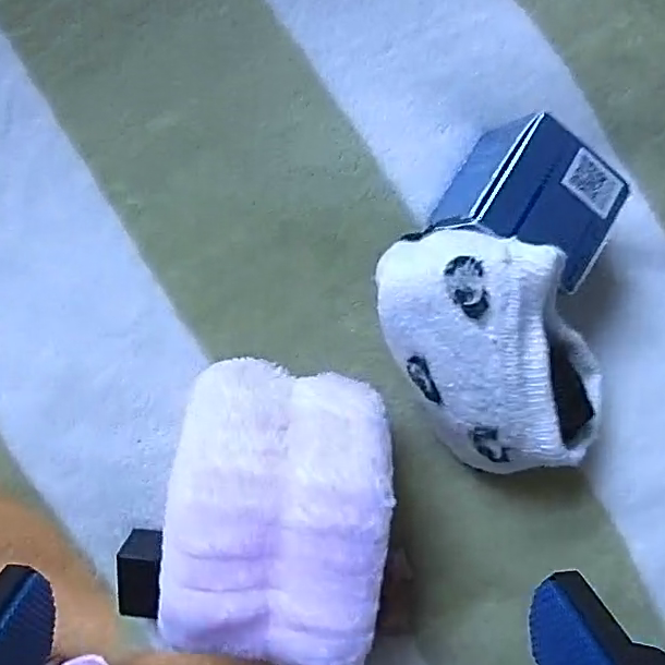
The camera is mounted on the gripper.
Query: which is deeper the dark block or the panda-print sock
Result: dark block
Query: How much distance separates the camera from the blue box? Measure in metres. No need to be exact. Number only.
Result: 0.15
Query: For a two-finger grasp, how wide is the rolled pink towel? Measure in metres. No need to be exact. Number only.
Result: 0.05
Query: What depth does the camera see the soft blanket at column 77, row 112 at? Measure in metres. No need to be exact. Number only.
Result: 0.17
